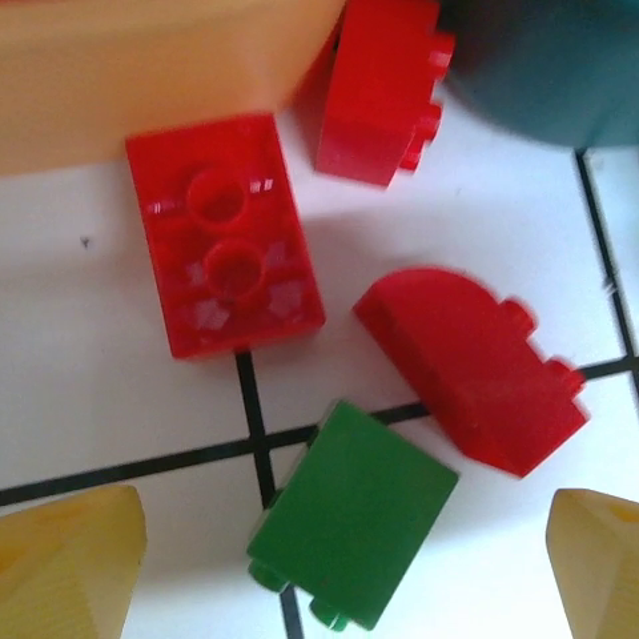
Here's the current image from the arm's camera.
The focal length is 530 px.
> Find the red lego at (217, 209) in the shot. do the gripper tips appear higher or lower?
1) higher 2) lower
2
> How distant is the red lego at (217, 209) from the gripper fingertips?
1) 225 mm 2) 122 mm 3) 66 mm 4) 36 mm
3
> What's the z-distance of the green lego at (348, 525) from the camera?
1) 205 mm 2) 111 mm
2
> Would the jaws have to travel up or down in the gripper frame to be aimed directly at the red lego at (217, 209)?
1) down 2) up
2
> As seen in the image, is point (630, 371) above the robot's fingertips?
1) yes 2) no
1
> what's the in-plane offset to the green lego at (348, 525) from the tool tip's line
right by 1 mm; down by 15 mm
